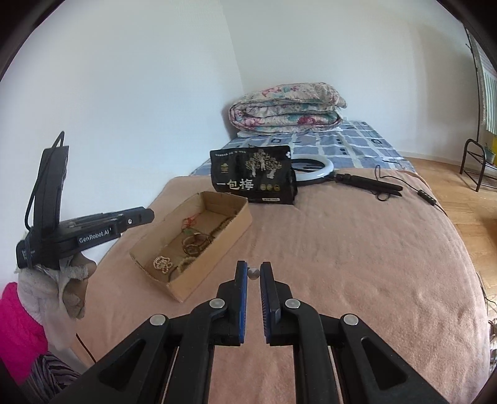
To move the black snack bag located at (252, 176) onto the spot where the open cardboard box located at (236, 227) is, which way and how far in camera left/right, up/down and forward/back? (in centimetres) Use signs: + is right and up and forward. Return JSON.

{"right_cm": -4, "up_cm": -13, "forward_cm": -10}

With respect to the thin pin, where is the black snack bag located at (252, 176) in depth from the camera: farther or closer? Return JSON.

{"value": "farther"}

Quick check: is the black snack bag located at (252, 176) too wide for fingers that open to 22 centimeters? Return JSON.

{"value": false}

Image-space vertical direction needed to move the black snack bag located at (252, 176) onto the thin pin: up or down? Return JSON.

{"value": "down"}

